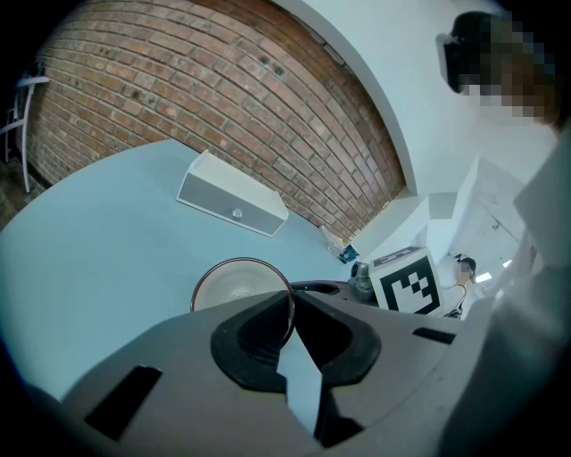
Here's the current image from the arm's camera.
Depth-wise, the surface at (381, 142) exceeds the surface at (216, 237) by 13.2 inches.
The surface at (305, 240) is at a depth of 20.5 inches.
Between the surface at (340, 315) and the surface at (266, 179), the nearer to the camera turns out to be the surface at (340, 315).
